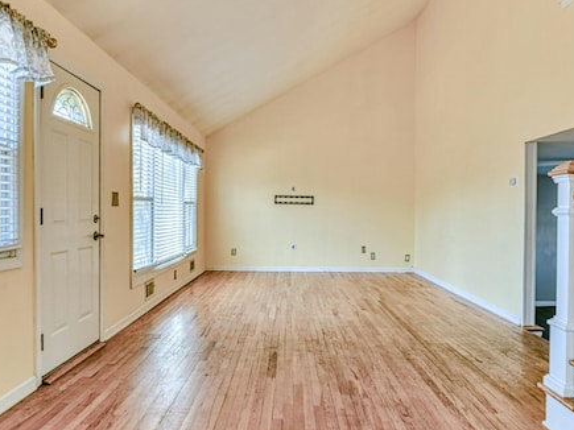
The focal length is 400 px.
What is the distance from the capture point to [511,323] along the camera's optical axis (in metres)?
3.77

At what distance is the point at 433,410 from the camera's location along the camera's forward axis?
81.5 inches

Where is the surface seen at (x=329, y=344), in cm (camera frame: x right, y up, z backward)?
(35, -107, -320)

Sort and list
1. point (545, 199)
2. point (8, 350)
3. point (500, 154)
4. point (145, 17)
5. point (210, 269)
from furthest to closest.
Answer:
point (210, 269) > point (545, 199) > point (500, 154) > point (145, 17) > point (8, 350)

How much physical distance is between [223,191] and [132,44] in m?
4.04

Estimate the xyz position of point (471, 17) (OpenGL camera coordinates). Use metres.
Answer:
(2.25, 2.38, -4.94)

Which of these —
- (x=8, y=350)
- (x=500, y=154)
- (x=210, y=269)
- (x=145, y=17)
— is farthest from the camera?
(x=210, y=269)

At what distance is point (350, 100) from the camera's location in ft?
23.9

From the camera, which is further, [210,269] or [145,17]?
[210,269]

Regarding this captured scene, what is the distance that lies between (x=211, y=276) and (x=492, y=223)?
4322mm

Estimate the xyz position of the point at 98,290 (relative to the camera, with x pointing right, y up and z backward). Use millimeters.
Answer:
(-1508, -614, -3209)

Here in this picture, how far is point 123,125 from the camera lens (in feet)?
12.1

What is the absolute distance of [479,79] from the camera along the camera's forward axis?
469 cm

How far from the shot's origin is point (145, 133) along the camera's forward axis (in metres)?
4.05

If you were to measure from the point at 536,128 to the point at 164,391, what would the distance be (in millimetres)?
3716

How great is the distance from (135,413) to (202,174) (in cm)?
532

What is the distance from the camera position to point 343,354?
9.77 ft

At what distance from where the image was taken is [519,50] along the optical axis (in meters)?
3.88

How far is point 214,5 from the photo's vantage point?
337cm

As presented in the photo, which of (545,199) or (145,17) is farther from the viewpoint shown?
(545,199)

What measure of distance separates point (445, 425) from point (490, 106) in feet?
12.1

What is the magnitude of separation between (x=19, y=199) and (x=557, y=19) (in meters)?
4.18

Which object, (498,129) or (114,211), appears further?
(498,129)
